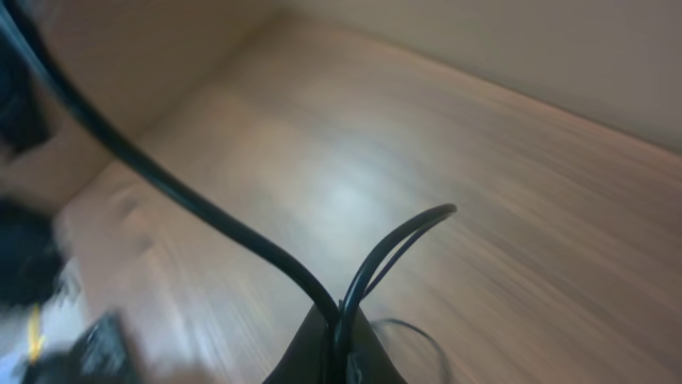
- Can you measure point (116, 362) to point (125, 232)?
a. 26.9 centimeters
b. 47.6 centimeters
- a
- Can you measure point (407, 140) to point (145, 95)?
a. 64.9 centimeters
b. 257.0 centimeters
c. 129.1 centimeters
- a
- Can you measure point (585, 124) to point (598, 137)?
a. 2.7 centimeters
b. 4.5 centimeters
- a
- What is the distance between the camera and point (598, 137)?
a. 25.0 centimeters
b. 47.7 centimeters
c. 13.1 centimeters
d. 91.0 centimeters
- b
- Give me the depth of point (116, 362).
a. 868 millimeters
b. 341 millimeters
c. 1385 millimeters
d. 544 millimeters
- d
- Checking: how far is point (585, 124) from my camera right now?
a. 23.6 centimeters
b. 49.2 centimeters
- b
